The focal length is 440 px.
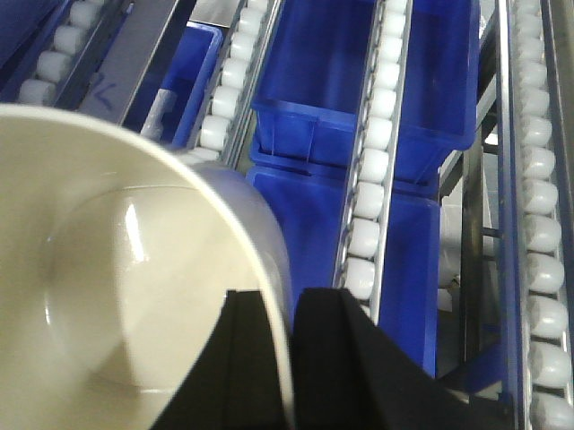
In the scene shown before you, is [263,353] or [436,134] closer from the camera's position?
[263,353]

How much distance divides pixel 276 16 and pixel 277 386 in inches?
19.45

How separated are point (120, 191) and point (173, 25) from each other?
1.064ft

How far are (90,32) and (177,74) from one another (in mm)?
622

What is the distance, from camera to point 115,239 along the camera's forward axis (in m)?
0.167

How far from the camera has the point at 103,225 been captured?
0.166 meters

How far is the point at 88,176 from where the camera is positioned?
150 mm

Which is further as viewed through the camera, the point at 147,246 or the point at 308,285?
the point at 308,285

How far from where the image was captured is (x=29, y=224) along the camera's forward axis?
0.151 meters

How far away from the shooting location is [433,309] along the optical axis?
0.694 meters

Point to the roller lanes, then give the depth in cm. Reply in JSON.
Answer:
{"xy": [372, 171], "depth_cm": 39.6}

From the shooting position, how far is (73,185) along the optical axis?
0.499ft

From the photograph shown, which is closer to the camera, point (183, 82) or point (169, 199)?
point (169, 199)

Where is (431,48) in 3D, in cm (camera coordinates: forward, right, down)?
(90.6, 28.5, -30.4)

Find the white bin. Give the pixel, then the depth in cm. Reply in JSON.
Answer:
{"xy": [108, 296], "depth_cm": 16.8}

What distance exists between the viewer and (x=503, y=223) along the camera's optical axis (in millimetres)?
407

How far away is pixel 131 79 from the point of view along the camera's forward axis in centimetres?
39.0

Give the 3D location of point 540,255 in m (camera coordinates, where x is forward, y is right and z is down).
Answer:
(0.368, 0.204, 0.045)

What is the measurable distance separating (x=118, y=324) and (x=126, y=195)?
0.049m
